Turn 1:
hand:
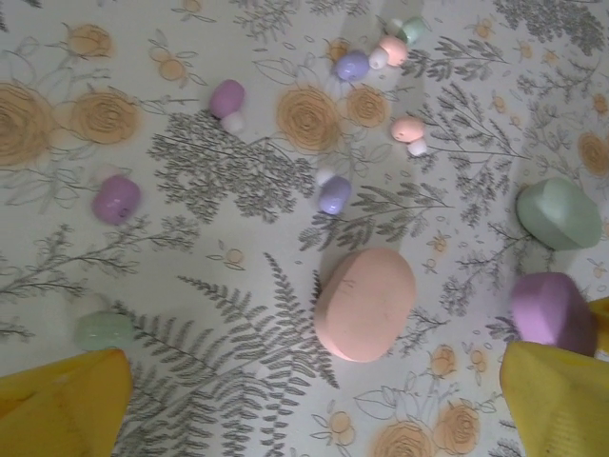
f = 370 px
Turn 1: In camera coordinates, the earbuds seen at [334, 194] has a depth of 7.8in.
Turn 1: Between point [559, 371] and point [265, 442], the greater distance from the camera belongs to point [265, 442].
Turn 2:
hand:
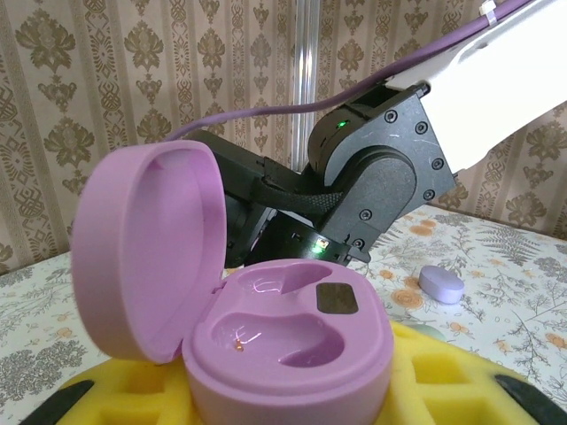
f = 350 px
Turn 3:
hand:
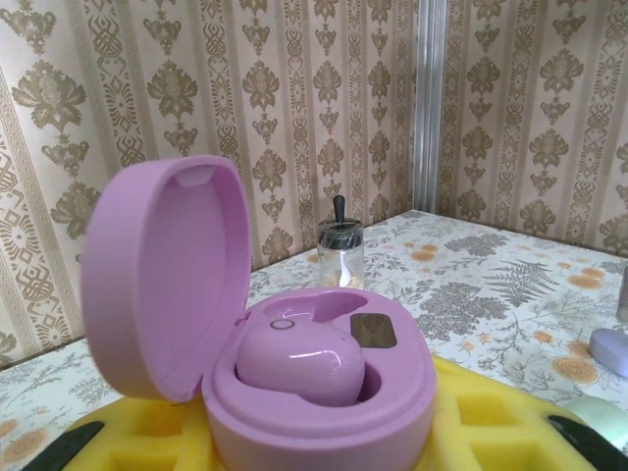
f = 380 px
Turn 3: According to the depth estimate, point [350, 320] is 3.1in from the camera.
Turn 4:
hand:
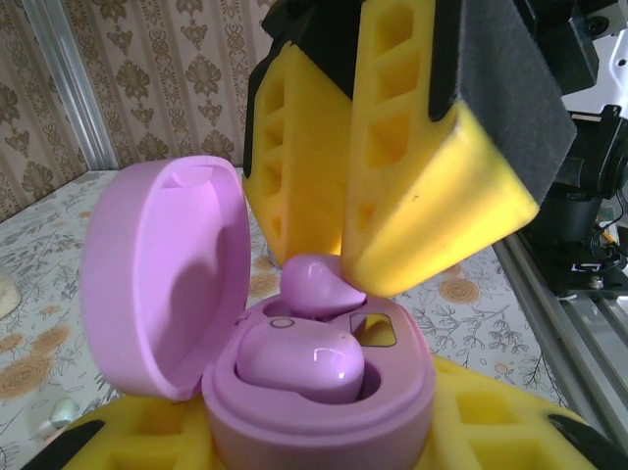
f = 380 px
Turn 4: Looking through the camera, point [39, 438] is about 10.7in away.
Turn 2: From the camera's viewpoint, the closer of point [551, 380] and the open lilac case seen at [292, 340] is the open lilac case seen at [292, 340].
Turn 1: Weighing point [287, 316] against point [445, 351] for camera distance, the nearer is point [287, 316].
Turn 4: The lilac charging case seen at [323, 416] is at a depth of 2.0in.
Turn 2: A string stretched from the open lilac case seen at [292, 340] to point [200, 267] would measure 1.5in.
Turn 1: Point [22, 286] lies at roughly 6.0in from the camera.
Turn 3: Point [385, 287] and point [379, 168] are 13.5in apart.
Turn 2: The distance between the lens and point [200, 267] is 3.8in.
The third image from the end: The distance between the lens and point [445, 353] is 2.7in.
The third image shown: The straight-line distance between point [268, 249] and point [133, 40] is 14.5in.
